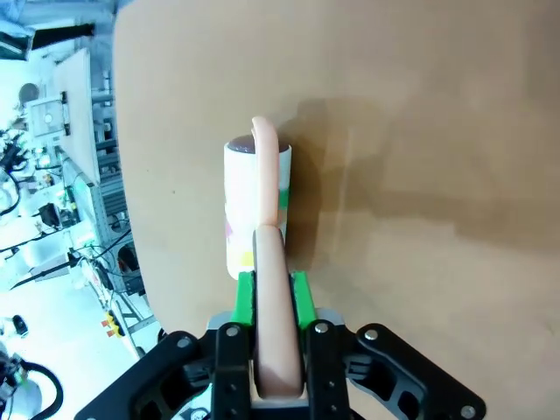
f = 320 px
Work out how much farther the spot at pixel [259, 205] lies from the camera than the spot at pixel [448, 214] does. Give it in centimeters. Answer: I'd say 2.6 centimetres.
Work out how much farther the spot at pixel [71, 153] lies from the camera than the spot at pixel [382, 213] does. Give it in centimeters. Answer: I'd say 135.5 centimetres.
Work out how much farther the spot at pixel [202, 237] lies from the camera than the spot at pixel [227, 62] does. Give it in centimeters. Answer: I'd say 10.2 centimetres.
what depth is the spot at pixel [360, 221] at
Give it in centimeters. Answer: That's 18.9 centimetres.
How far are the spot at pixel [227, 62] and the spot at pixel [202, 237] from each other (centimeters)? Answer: Straight line: 18.7 centimetres.
